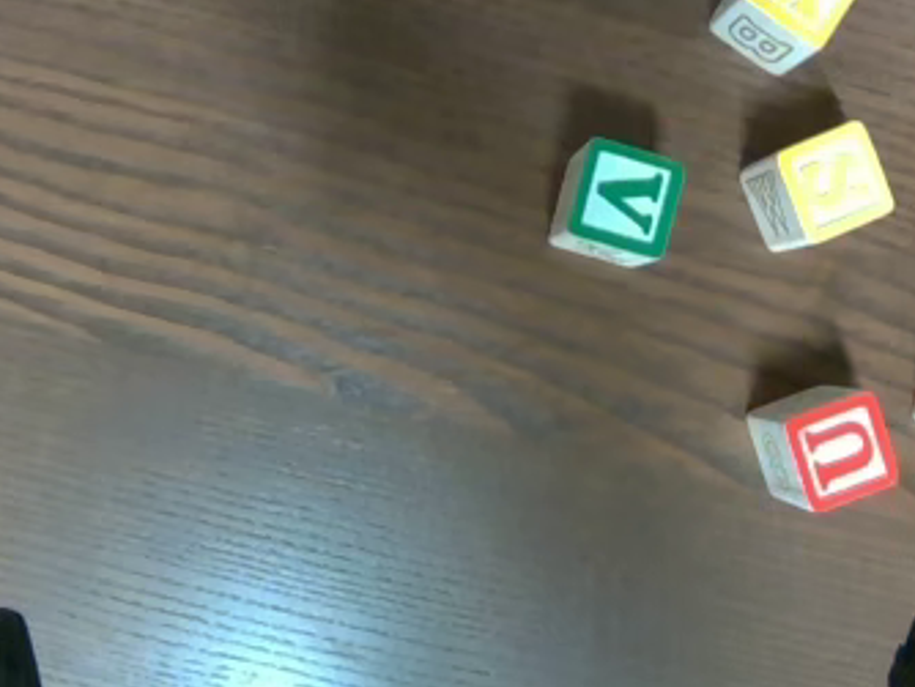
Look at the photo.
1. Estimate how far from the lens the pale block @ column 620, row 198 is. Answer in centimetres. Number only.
26.3
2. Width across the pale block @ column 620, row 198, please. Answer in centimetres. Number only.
3.4
